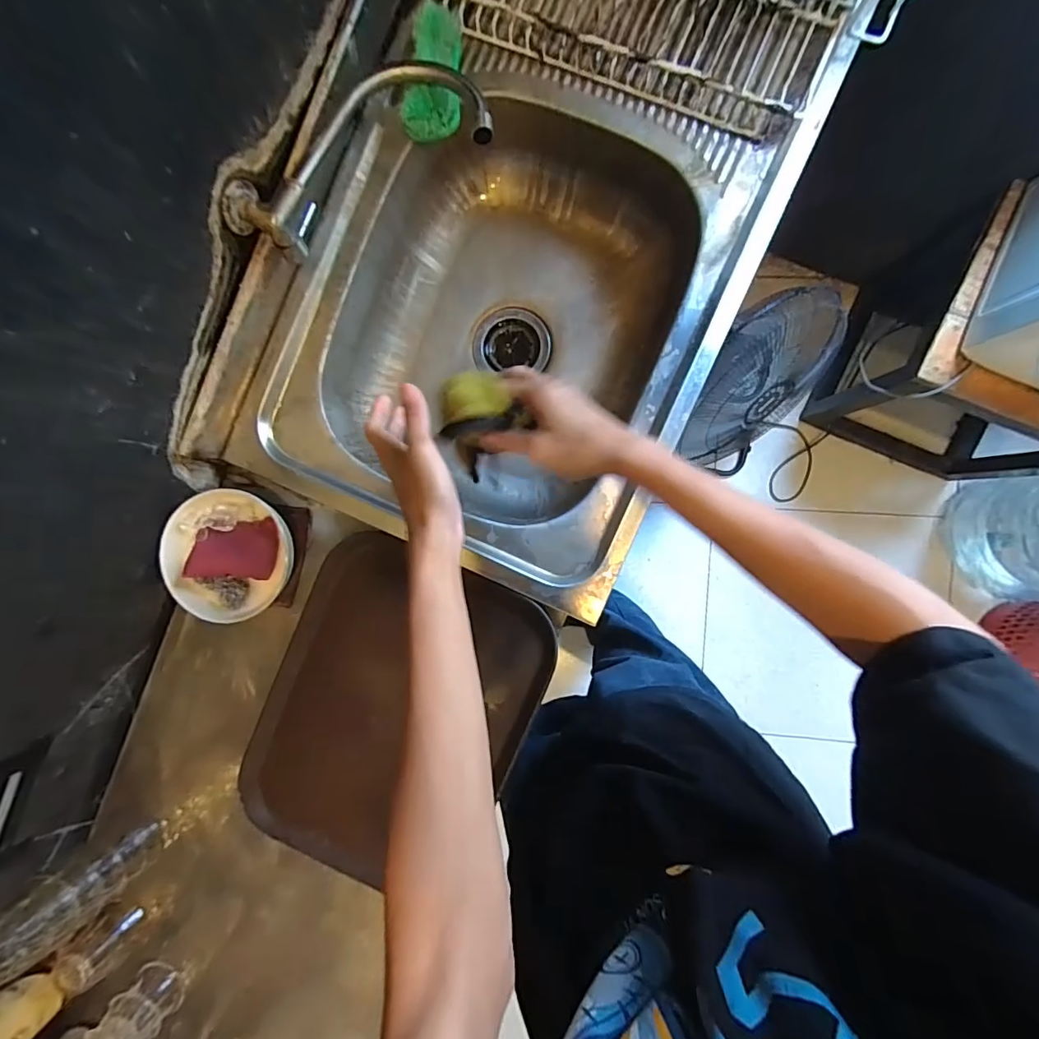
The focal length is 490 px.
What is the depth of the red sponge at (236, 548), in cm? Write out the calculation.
Endpoints: (191, 549), (279, 548)
Actual size ≈ 10.1 cm
Size in pixels = √((279 − 191)² + (549 − 548)²) = 88 px
Depth = focal length × actual size ÷ size in pixels = 490 × 10.1 ÷ 88 = 56.2 cm
